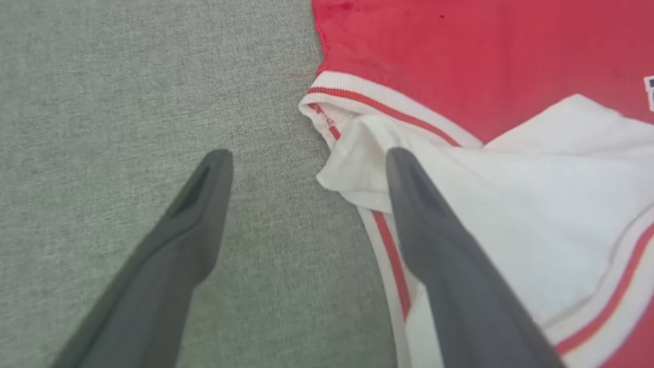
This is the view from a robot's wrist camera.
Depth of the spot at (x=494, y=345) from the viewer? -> 6.4 cm
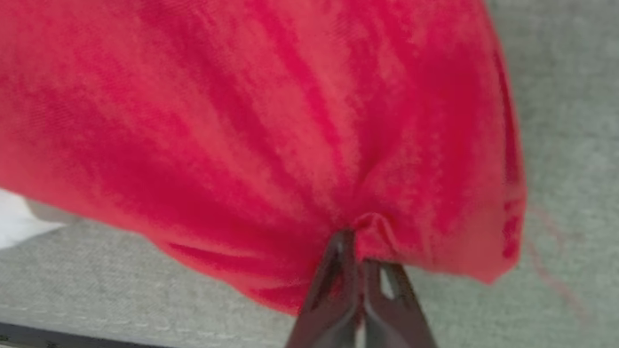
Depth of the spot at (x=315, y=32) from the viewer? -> 8.8 cm
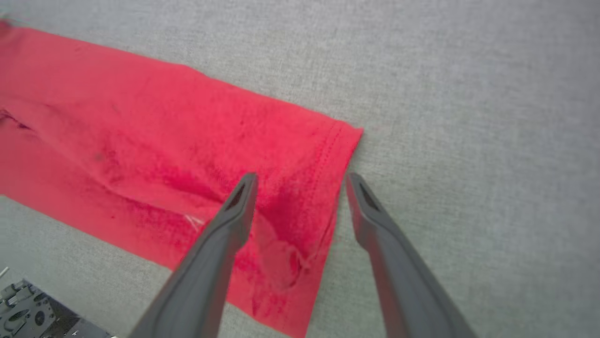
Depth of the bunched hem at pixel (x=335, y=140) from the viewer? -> 14.2 cm
